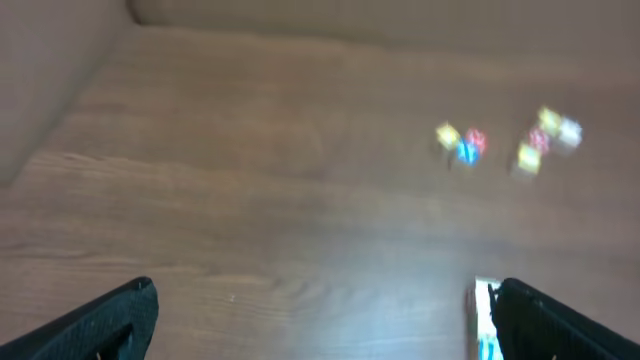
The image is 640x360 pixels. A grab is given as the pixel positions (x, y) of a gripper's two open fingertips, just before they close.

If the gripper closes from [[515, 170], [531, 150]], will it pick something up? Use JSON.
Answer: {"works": false, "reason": "too_narrow"}

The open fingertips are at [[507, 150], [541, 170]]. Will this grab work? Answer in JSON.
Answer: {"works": true}

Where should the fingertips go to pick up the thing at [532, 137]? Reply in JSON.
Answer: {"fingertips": [[510, 149], [539, 165]]}

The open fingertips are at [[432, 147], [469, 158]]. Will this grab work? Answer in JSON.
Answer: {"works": false, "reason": "finger_hits_object"}

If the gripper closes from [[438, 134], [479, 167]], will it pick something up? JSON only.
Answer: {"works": true}

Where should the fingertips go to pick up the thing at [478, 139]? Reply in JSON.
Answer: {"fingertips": [[430, 136], [481, 161]]}

